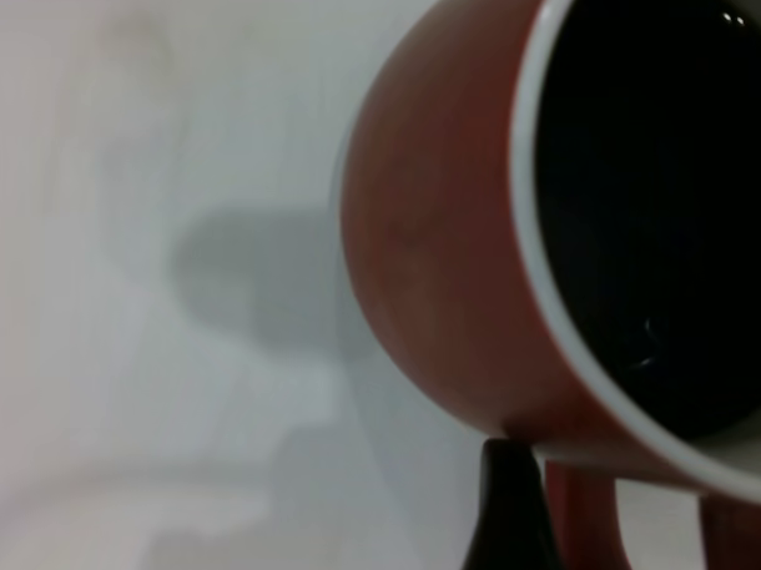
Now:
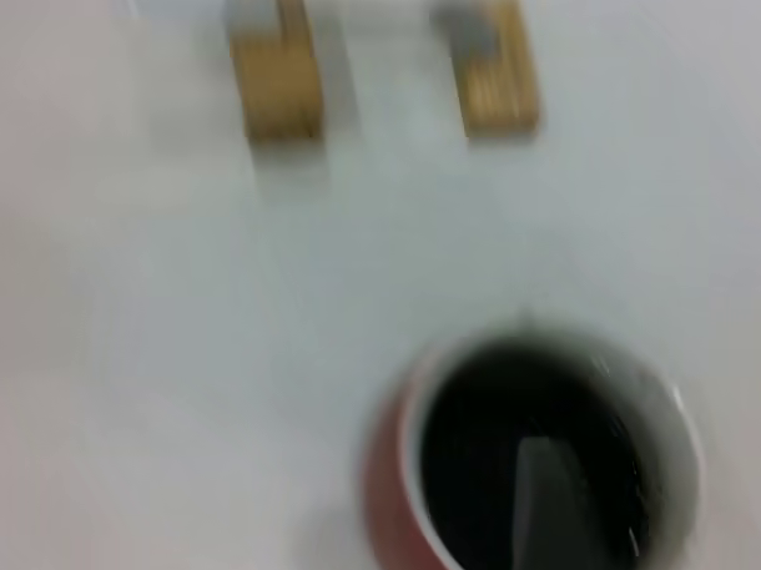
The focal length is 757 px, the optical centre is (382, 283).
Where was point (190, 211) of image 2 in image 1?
out of view
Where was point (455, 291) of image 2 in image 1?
out of view
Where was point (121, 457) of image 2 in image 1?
out of view
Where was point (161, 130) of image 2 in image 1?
out of view
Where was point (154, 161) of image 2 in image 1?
out of view
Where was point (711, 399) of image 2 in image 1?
out of view
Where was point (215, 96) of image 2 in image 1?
out of view
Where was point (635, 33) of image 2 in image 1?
out of view
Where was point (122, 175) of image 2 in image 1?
out of view
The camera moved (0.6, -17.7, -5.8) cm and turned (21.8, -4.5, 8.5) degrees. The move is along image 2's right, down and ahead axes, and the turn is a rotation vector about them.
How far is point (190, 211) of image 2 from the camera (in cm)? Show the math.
Same point in image 1: out of view, so can't triangulate
Depth ~ 31.9 cm
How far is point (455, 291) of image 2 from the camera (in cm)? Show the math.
Same point in image 1: out of view, so can't triangulate
Depth ~ 32.7 cm
